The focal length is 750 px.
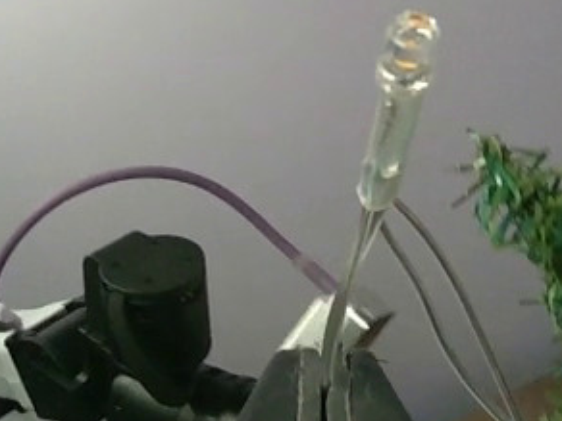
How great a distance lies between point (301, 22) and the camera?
33.59 inches

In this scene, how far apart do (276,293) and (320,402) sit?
2.714 ft

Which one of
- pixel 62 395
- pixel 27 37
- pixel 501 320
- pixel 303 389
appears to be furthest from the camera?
pixel 501 320

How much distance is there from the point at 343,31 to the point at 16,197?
0.408m

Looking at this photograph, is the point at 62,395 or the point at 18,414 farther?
the point at 18,414

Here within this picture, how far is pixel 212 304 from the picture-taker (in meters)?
0.886

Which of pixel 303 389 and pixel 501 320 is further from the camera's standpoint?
pixel 501 320

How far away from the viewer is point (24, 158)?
794mm

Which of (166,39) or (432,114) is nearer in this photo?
(166,39)

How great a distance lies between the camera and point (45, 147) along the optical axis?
79.8 centimetres

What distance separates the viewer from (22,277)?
2.691 ft

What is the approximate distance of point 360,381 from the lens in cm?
8.3

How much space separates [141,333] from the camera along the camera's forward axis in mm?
405

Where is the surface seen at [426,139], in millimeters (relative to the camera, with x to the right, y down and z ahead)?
(181, -89, 927)

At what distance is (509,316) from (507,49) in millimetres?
355

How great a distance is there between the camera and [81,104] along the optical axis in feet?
2.625

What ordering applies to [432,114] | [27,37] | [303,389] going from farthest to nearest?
1. [432,114]
2. [27,37]
3. [303,389]

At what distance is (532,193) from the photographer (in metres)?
0.219

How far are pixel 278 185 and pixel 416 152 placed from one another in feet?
0.599

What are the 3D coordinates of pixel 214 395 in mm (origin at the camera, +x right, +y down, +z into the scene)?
(-36, 100, 425)

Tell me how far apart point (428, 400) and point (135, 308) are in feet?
2.232

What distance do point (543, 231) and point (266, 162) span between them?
661mm

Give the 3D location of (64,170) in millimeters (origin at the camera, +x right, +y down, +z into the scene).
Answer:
(-230, -44, 808)
